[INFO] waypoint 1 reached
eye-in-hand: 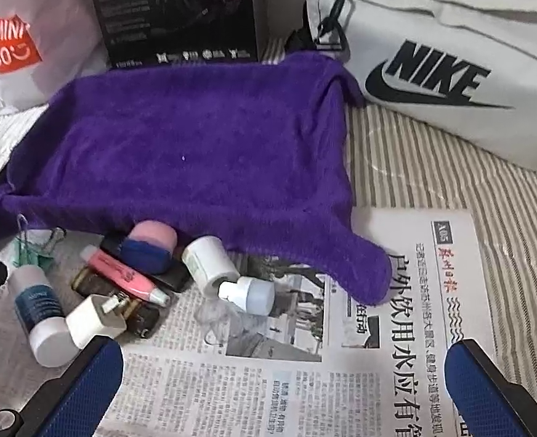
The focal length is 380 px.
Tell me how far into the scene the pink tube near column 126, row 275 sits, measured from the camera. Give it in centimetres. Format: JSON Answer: {"result_cm": 25.9}
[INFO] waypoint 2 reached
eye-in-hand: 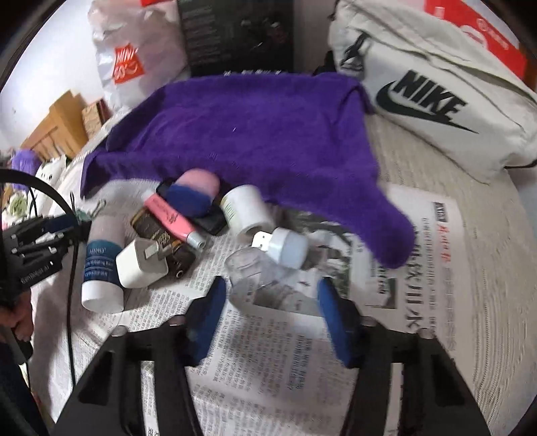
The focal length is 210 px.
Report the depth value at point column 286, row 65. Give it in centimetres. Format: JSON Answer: {"result_cm": 28.0}
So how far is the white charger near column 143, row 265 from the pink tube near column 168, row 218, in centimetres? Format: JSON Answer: {"result_cm": 5.1}
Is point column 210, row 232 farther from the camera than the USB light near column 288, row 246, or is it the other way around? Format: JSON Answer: {"result": "point column 210, row 232"}
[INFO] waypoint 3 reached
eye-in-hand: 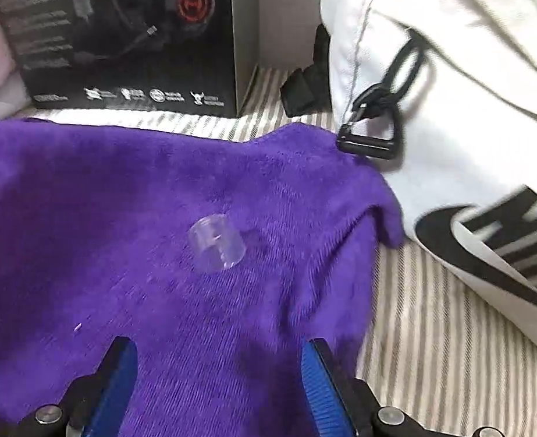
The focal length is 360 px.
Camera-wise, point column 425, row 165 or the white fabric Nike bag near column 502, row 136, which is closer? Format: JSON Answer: {"result": "white fabric Nike bag near column 502, row 136"}
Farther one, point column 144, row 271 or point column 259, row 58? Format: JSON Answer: {"result": "point column 259, row 58"}
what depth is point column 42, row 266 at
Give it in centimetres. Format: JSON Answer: {"result_cm": 18.7}
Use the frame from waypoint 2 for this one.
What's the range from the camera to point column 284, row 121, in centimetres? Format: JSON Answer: {"result_cm": 22.0}
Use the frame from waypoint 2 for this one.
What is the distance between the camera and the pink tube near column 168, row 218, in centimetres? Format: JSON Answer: {"result_cm": 15.0}
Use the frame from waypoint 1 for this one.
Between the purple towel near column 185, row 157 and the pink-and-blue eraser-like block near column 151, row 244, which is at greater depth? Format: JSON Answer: {"result": "purple towel"}
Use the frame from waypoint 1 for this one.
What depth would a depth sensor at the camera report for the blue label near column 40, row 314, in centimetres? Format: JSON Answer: {"result_cm": 21.5}
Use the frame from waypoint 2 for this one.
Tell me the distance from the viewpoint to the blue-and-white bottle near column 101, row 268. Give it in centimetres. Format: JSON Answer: {"result_cm": 10.5}
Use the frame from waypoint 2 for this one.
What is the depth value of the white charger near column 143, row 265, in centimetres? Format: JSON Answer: {"result_cm": 10.9}
